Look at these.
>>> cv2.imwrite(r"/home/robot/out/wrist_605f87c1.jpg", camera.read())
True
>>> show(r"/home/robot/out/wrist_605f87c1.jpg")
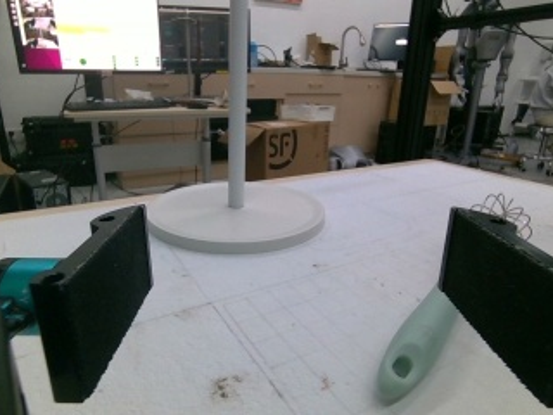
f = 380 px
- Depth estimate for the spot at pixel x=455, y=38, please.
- 3560 millimetres
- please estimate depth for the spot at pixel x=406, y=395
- 208 millimetres
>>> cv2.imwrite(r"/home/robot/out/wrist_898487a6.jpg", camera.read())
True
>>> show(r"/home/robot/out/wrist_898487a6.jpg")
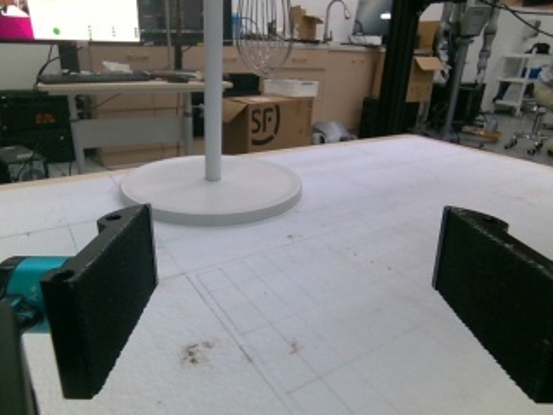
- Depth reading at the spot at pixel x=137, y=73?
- 1803 millimetres
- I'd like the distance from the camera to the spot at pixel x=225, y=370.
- 200 millimetres
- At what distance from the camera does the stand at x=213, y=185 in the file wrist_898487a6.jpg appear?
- 426 millimetres
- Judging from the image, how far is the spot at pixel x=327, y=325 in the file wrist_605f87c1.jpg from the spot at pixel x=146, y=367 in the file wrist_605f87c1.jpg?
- 121 millimetres
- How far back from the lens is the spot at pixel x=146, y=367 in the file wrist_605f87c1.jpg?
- 218 millimetres
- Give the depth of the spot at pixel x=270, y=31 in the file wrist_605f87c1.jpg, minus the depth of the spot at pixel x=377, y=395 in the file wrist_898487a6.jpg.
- 3059 millimetres
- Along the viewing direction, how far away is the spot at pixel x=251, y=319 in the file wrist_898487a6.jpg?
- 239 millimetres
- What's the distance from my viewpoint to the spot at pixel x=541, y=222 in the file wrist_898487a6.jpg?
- 405 millimetres
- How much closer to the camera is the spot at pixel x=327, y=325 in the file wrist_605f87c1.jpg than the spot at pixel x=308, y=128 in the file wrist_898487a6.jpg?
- 1973 millimetres
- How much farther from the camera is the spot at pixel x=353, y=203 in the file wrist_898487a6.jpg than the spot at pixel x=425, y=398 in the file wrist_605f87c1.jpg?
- 222 millimetres
